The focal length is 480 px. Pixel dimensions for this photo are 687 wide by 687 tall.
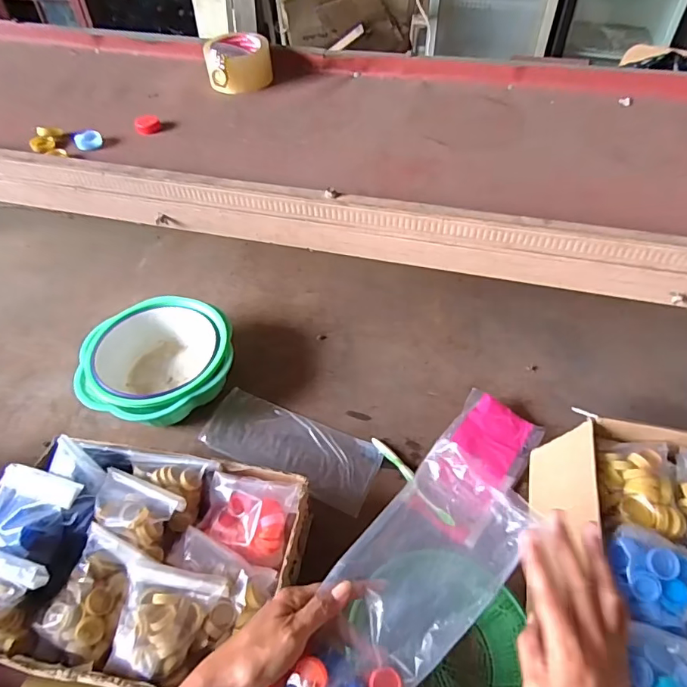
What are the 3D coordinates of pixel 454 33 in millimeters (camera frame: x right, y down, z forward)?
(483, -1351, 2106)

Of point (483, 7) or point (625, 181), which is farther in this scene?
point (483, 7)

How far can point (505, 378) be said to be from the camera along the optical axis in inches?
33.64

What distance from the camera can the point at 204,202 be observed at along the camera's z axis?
556 millimetres

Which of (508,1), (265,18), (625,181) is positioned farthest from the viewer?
(265,18)

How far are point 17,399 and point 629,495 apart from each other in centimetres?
98.3

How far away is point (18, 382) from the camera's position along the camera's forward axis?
0.893 m

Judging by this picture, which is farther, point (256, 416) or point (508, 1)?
point (508, 1)

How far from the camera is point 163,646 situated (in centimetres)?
51.0

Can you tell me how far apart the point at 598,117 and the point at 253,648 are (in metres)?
0.747

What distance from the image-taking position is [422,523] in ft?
1.423

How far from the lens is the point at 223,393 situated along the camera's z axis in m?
0.856

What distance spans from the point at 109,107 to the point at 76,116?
0.164 feet

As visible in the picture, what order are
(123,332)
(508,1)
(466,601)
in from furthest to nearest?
(508,1)
(123,332)
(466,601)

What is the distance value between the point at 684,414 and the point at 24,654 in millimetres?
982

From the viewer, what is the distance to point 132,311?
870 millimetres

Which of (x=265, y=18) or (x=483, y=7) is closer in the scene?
(x=483, y=7)

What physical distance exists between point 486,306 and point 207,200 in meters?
0.621

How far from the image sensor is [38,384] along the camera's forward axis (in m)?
0.891

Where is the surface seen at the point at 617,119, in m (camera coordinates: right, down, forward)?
(0.375, -0.307, 0.661)

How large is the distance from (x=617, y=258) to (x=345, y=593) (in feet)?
1.306

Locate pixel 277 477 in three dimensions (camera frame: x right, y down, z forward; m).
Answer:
(-0.086, 0.173, 0.625)

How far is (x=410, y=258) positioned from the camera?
1.757 ft
